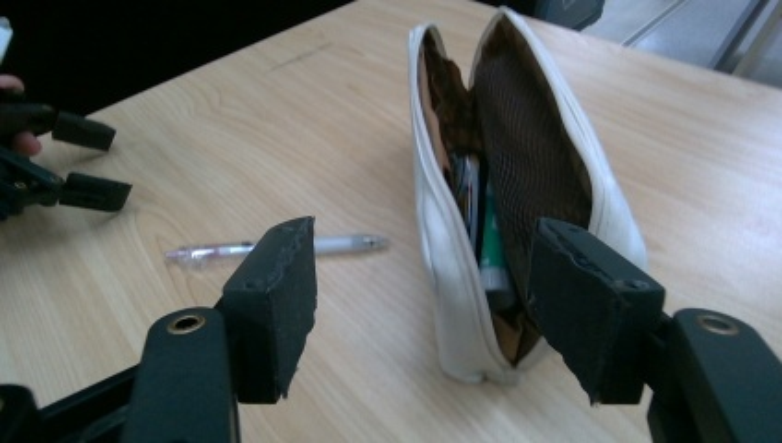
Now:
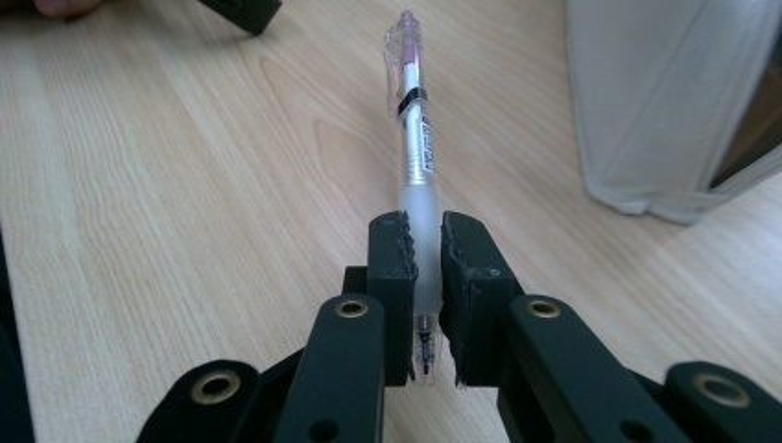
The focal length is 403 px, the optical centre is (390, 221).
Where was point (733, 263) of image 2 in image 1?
[547, 411]
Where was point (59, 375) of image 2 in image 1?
out of view
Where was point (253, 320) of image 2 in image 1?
out of view
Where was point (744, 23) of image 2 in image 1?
[466, 307]
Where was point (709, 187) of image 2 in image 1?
[512, 366]
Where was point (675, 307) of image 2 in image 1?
out of view
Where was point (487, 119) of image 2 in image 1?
[367, 307]
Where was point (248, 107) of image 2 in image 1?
hidden
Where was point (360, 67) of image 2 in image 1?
hidden
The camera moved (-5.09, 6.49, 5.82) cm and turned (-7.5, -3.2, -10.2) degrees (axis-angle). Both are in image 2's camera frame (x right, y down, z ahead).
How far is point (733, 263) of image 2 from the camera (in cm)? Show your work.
Match in image 1: (547, 411)
Lens distortion: small
Corrected for the turn = (547, 411) rotated by (7.5, 3.2, 10.2) degrees = (533, 379)
Disparity in x = 533 - 733 = -200 px
Pixels from centre = 533 - 390 = 143 px
Depth = (focal length × move right - pixels from centre × move ahead) / disparity = (403 × (-5.09) - 143 × 5.82) / (-200) = (-2051.27 - 832.26) / (-200) = -2883.53 / (-200) = 14.4 cm
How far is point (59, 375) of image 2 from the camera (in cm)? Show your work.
Match in image 1: out of view, so can't triangulate
Depth ≈ 12.1 cm
